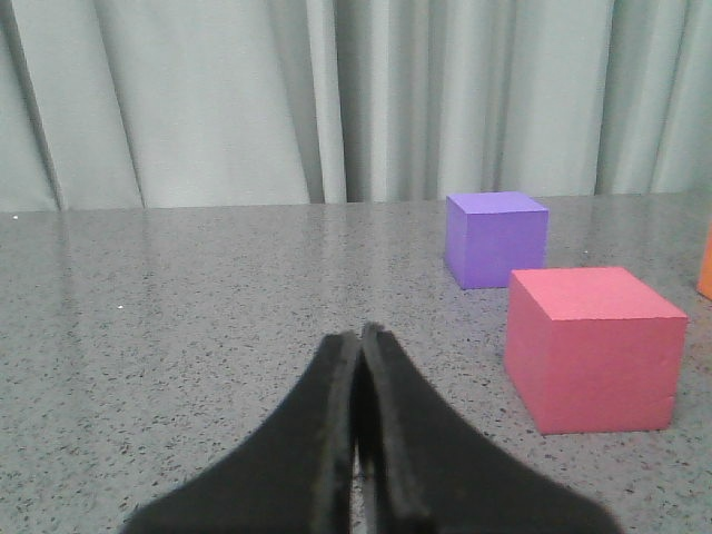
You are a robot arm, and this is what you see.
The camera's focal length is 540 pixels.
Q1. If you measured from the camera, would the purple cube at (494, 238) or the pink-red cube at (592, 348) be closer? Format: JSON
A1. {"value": "pink-red cube"}

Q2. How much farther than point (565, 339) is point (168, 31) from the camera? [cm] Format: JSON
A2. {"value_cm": 36.0}

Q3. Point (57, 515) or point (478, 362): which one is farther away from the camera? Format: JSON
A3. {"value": "point (478, 362)"}

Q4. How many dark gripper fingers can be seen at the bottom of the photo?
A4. Two fingers

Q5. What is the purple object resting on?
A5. The purple object is resting on a grey speckled surface.

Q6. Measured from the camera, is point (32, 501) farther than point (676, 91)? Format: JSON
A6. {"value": false}

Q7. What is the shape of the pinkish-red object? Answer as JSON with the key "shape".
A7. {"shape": "cube"}

